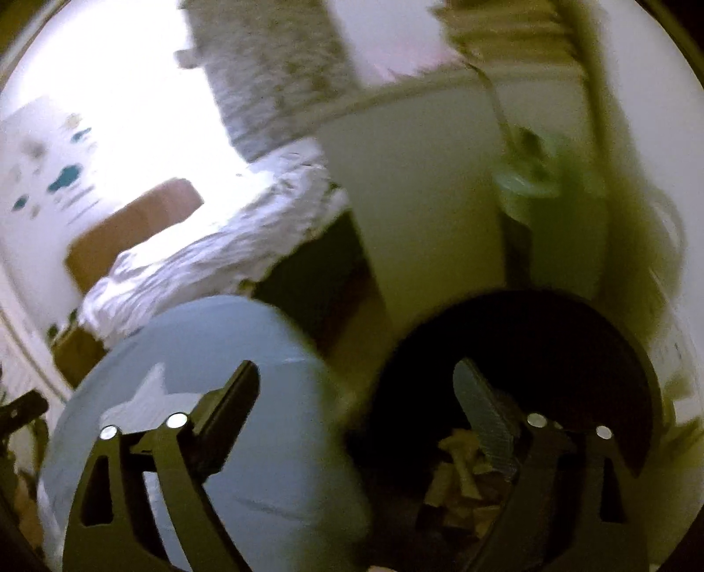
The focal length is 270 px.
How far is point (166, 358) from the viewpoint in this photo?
283 mm

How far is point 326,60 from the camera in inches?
49.88

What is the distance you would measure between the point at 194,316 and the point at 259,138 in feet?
6.50

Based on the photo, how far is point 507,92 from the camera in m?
0.33

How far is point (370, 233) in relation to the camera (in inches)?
25.67

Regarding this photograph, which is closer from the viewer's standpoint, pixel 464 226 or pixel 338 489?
pixel 338 489

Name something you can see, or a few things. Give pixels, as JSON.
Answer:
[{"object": "black round bin", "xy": [568, 335]}]

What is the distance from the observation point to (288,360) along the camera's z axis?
211mm

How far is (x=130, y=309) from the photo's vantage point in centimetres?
97.1

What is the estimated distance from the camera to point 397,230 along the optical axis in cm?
61.7

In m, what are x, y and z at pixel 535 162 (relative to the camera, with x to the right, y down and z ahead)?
(0.257, -0.183, 0.288)

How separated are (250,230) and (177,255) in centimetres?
91.1

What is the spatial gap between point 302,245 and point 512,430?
0.89 meters

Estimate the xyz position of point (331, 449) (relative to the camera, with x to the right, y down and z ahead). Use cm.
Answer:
(-1.3, 9.7, 14.7)

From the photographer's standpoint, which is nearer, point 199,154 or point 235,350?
point 235,350

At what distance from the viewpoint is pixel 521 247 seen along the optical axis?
0.34 m

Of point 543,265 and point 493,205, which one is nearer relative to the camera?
point 543,265

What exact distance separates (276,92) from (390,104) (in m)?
1.64
